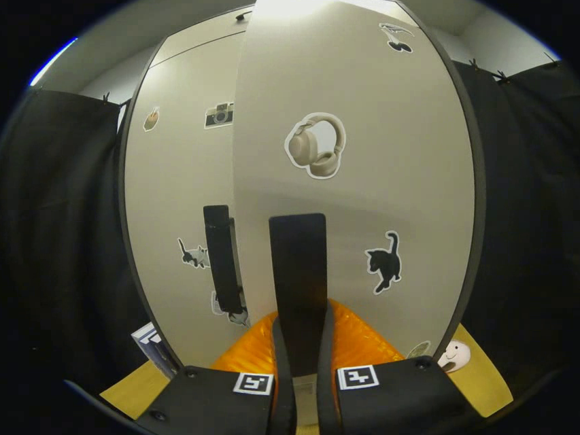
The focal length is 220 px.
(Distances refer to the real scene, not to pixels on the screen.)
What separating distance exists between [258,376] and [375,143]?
0.182m

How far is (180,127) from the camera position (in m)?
0.197

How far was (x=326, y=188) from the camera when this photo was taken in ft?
0.506

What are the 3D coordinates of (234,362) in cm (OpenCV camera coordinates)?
(-2.7, 7.7, 7.9)

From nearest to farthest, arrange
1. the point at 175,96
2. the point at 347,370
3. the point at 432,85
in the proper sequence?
the point at 347,370
the point at 432,85
the point at 175,96

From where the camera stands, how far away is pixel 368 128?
0.149 metres

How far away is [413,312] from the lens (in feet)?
0.562

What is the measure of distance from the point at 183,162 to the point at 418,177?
0.740ft

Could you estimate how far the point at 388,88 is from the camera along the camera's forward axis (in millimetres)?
143

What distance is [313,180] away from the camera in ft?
0.499

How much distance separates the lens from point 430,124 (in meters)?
0.146

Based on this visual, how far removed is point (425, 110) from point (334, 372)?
0.223 meters

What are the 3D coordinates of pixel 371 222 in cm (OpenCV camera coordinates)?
(6.3, 0.4, 16.1)

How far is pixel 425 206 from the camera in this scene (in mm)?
159

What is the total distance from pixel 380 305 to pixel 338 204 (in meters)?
0.112

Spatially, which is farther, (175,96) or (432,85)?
(175,96)

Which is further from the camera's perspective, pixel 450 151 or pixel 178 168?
pixel 178 168

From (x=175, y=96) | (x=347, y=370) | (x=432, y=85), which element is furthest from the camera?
(x=175, y=96)

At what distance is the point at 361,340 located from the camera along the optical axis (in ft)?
0.310

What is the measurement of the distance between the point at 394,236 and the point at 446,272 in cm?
7.9

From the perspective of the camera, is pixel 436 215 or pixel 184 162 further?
pixel 184 162

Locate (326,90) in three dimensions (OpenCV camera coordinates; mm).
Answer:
(27, -115, 144)

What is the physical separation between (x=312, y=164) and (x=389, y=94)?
0.339 ft
